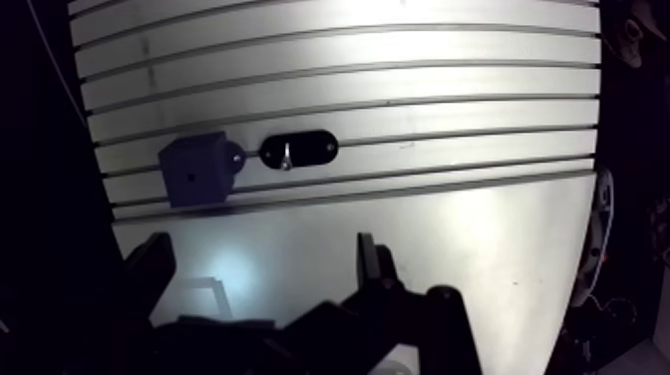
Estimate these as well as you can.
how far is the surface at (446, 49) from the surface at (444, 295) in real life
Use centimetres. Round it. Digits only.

43

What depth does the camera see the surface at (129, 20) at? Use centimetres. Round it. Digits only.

43

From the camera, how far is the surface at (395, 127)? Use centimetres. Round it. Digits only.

50

